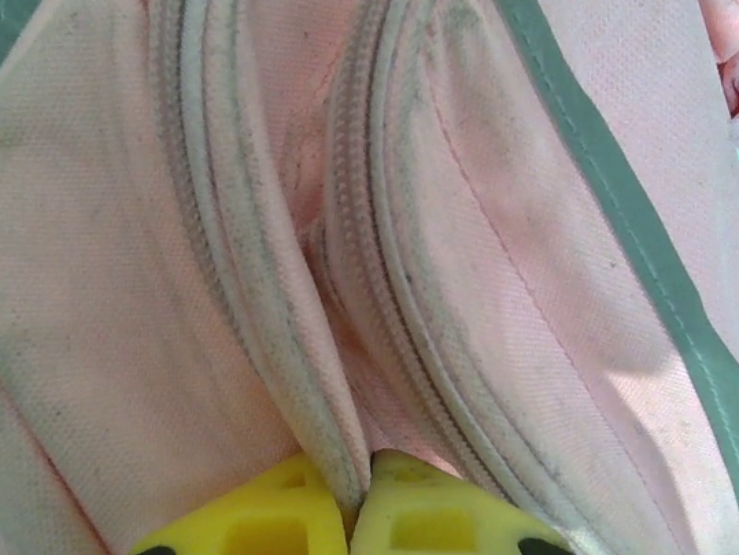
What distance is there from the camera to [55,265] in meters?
0.09

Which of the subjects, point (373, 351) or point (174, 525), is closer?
point (174, 525)

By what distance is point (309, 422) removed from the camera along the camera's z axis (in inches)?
3.05

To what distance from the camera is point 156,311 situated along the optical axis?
8.6cm

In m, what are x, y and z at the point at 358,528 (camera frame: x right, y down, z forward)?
(-0.001, 0.032, 0.068)

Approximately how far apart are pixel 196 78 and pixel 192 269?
28 mm

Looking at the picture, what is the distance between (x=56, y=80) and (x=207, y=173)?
30 millimetres

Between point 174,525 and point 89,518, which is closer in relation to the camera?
point 174,525

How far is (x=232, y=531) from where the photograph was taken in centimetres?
6.8

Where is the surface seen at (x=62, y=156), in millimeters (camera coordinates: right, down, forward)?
(-48, -19, 83)

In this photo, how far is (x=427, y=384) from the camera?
3.42 inches

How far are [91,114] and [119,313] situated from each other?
0.03m

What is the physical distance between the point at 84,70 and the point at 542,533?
0.09 m

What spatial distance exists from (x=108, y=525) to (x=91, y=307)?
0.04 meters

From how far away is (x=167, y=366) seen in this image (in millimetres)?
87

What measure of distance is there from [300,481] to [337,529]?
0.01m

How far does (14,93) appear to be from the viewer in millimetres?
81

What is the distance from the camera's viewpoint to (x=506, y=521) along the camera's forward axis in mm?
68

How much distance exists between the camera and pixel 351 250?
3.31 inches

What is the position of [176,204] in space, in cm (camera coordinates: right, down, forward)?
(-2.9, -1.1, 8.1)
